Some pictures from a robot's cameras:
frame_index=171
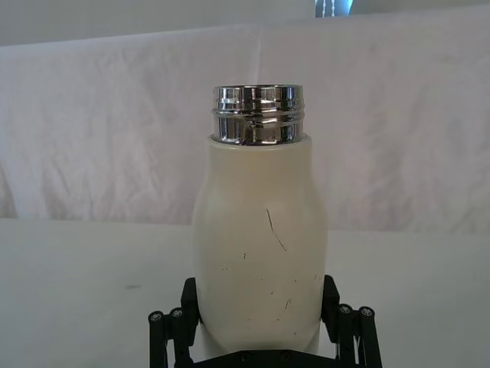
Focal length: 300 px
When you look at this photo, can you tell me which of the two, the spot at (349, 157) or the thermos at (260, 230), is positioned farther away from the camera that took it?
the spot at (349, 157)
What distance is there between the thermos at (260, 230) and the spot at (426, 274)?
12.5 inches
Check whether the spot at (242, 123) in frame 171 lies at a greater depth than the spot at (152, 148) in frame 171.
nope
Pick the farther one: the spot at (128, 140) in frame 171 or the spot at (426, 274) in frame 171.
the spot at (128, 140) in frame 171
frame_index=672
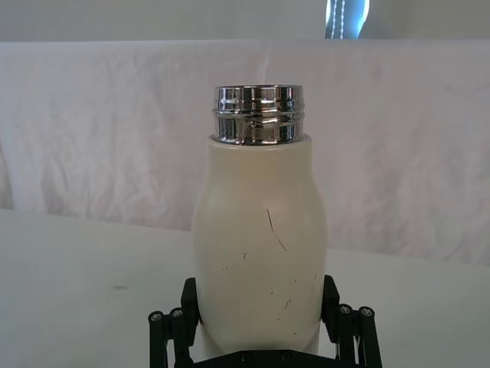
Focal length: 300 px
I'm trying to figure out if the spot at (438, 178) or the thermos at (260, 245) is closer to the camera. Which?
the thermos at (260, 245)
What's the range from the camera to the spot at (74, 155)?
23.0 inches
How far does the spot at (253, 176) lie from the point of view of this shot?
4.9 inches
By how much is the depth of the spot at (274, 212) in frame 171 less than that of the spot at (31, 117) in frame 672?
17.8 inches
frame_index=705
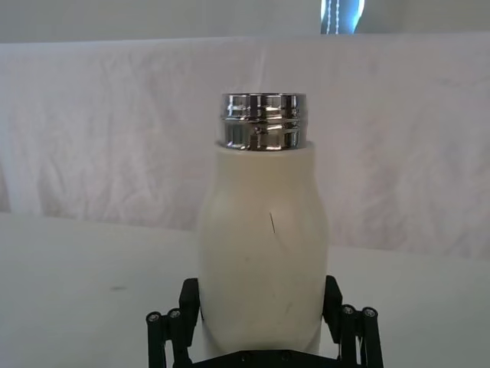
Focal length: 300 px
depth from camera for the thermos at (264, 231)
5.1 inches
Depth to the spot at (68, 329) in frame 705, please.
11.7 inches
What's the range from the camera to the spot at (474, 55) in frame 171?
16.3 inches
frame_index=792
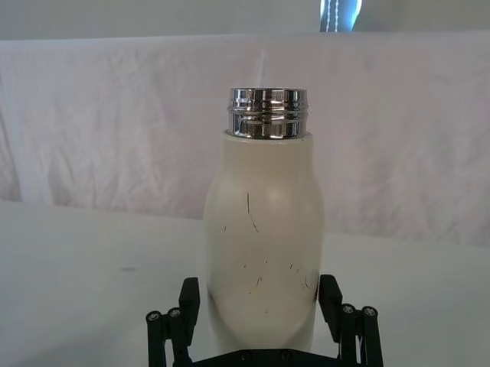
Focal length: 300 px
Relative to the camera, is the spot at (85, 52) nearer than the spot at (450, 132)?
nope
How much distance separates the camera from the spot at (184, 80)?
20.5 inches
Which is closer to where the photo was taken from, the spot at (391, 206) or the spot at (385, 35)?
the spot at (385, 35)
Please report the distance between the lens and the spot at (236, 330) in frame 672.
5.6 inches
